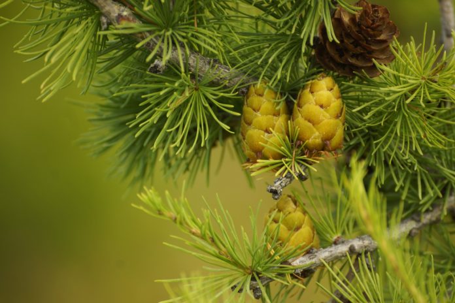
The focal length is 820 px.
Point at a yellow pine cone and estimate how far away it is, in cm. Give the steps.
Position in the image: (263, 123)
Opposite edges: (261, 158), (265, 84)
Span in the image = √((265 − 261)² + (158 − 84)²) = 74 px
Real span ≈ 2.7 cm
Depth = focal length × real span / span in the image = 820 × 2.7 / 74 = 29.9 cm
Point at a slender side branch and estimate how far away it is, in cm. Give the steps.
Position in the image: (285, 183)
Opposite edges: (269, 192), (307, 169)
Span in the image = √((307 − 269)² + (192 − 169)²) = 44 px
Real span ≈ 1.6 cm
Depth = focal length × real span / span in the image = 820 × 1.6 / 44 = 29.8 cm
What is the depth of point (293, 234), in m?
0.305
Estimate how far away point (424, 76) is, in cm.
29.9
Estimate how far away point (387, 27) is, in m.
0.298
